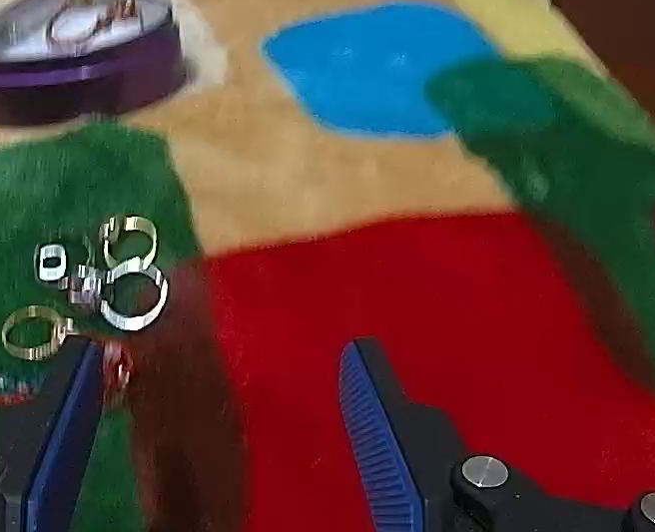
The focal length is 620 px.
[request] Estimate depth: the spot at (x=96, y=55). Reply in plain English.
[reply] Looks like 219 mm.
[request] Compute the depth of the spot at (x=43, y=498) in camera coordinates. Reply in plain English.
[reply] About 71 mm from the camera.
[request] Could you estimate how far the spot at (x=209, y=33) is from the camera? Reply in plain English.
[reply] The spot at (x=209, y=33) sits about 277 mm away.
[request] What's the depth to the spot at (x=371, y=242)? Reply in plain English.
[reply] About 186 mm.
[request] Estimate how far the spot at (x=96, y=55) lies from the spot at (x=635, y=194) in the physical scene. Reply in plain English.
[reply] Best guess: 220 mm.
